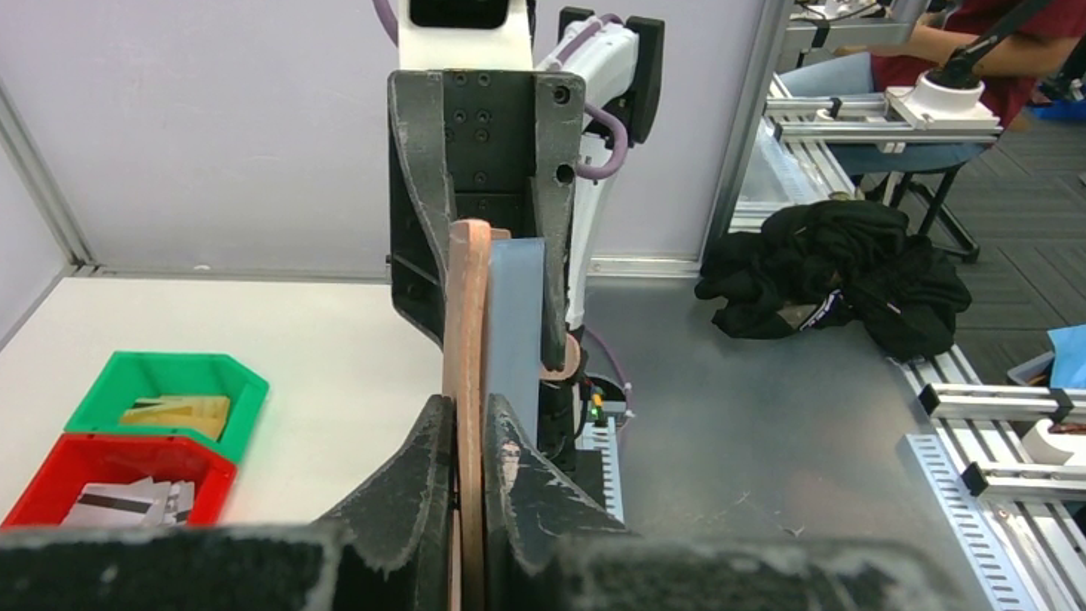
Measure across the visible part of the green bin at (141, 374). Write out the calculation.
Real span ≈ 18.6 cm
Opposite edges: (94, 383), (257, 414)
Apparent span = sqrt((257 - 94)^2 + (414 - 383)^2) = 166 px
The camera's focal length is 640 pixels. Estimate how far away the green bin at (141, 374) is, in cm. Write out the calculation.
Depth = focal length * real span / apparent span = 640 * 18.6 / 166 = 71.7 cm
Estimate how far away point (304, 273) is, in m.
1.034
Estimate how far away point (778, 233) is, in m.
0.904
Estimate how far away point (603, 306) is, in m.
0.920
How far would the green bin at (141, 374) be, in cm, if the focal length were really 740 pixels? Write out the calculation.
Depth = focal length * real span / apparent span = 740 * 18.6 / 166 = 82.9 cm
